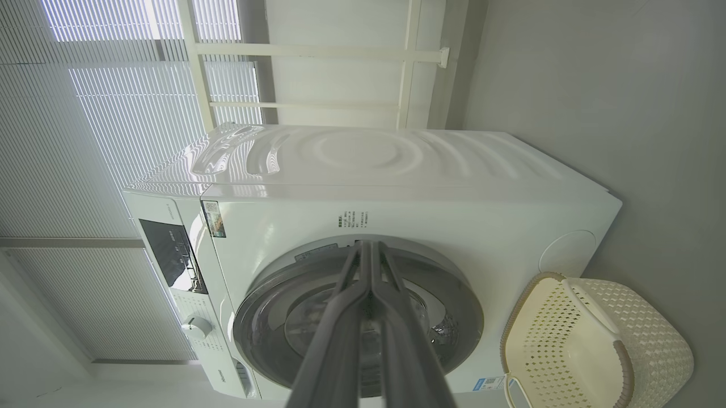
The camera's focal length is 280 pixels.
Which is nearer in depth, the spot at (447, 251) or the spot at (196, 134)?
The spot at (447, 251).
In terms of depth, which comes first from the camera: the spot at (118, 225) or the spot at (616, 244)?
The spot at (616, 244).
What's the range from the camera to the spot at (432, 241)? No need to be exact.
Approximately 0.44m.
